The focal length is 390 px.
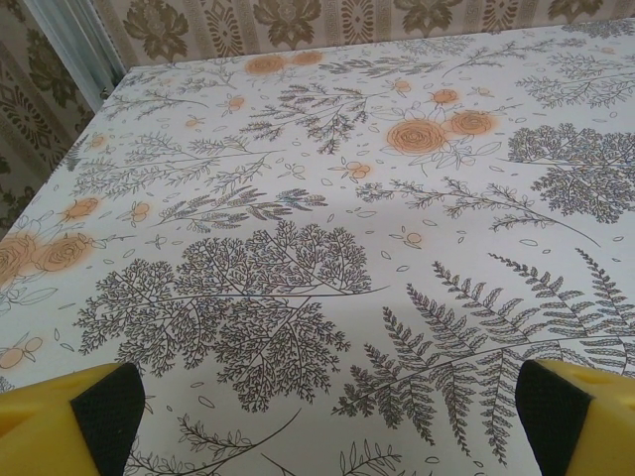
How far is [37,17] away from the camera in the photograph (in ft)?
1.20

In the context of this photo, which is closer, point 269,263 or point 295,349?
point 295,349

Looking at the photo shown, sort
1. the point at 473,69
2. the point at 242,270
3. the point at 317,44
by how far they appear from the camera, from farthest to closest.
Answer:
the point at 317,44 → the point at 473,69 → the point at 242,270

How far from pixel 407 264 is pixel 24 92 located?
1.247 feet

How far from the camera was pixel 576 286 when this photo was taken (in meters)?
0.18

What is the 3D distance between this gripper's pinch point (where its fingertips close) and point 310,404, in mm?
77

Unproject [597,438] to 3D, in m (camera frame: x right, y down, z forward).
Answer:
(0.048, 0.035, 0.067)

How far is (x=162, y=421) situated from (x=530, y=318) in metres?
0.17

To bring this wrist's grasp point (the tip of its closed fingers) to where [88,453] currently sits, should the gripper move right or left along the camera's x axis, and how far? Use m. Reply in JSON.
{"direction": "left", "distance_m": 0.047}

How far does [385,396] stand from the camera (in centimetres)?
16.1

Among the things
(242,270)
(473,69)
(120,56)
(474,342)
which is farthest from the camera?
(120,56)

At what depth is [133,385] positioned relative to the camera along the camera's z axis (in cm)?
9.0

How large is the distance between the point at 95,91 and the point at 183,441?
1.356ft

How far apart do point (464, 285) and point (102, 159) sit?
10.97 inches

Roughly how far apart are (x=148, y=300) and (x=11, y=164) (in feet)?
0.79

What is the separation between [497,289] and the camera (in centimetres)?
18.6

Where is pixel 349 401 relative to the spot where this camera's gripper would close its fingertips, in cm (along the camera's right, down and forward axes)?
(1.0, 3.4, 6.7)

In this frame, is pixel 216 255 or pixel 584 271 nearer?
pixel 584 271

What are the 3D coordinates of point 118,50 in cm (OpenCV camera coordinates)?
(-21.9, -20.4, 41.4)

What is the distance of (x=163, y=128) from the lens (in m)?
0.32

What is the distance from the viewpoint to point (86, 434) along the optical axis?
0.07 meters

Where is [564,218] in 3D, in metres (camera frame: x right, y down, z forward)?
(0.133, -0.011, 0.209)

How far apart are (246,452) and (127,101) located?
330 mm

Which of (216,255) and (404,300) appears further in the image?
(216,255)

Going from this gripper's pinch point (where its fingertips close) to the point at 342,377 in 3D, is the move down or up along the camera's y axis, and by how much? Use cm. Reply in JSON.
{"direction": "down", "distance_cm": 2.6}

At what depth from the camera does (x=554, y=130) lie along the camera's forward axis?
25.7 cm

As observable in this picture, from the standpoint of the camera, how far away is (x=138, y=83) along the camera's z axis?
377mm
